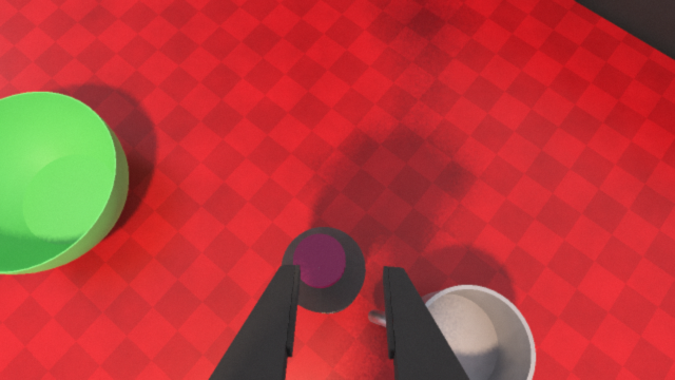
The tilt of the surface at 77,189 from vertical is 90 degrees.
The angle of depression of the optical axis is 74 degrees.
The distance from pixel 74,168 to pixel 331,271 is 31.7cm.
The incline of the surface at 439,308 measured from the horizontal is 0 degrees.
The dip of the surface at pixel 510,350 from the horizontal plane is 90 degrees.
